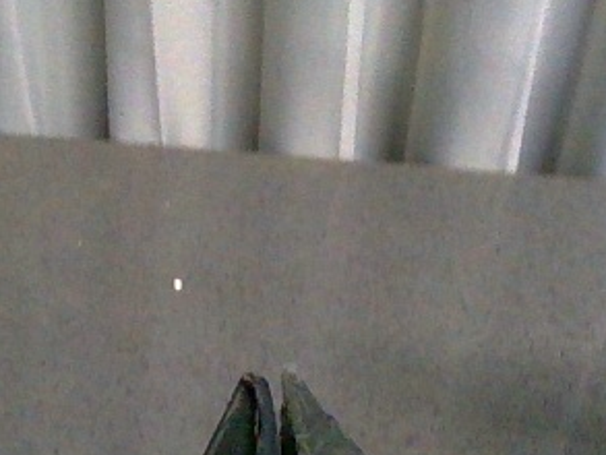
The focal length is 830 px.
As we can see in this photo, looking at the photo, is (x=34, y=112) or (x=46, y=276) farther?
(x=34, y=112)

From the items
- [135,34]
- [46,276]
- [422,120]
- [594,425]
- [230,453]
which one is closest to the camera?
[230,453]

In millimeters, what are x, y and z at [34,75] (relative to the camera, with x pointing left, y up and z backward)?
(226, 128, -671)

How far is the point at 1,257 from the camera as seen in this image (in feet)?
1.802

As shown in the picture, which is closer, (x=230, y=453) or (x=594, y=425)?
(x=230, y=453)

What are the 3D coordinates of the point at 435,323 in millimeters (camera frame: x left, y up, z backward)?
(-80, -59, -523)

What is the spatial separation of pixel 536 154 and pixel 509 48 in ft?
0.383

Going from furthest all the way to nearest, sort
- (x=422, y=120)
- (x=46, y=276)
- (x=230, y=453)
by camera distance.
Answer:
(x=422, y=120) > (x=46, y=276) > (x=230, y=453)

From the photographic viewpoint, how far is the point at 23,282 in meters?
0.525

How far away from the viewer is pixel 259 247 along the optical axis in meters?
0.585

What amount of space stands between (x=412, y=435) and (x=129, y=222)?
0.273 metres

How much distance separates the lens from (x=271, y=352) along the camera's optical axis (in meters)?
0.486

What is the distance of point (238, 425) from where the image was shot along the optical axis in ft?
0.284

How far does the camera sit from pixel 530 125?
0.702 m

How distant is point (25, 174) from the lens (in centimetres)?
65.6

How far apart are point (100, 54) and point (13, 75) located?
0.245ft

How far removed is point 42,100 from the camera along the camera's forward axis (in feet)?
2.244

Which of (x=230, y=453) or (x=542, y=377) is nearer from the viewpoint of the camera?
(x=230, y=453)

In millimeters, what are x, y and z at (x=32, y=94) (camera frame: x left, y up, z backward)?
(230, 114, -679)

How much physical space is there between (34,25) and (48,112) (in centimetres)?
7.8

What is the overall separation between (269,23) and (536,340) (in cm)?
30.9

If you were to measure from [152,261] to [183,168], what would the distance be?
146 mm

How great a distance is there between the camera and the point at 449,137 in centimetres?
68.5
